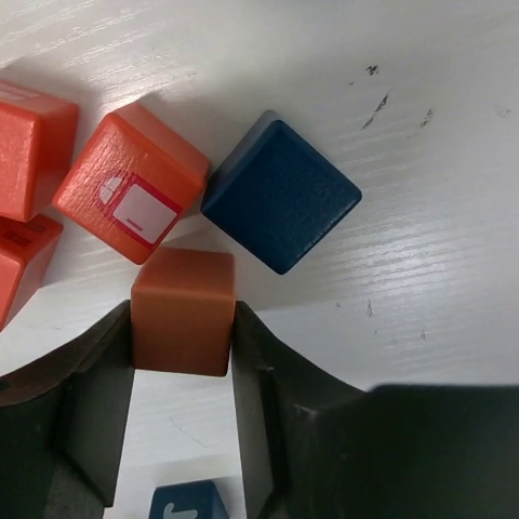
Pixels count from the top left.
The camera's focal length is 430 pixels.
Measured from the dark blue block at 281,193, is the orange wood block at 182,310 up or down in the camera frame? down
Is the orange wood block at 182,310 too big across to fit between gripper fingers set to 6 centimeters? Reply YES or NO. NO
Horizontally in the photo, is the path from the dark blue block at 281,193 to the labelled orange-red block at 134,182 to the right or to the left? left
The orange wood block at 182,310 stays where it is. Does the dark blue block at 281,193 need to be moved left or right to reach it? left
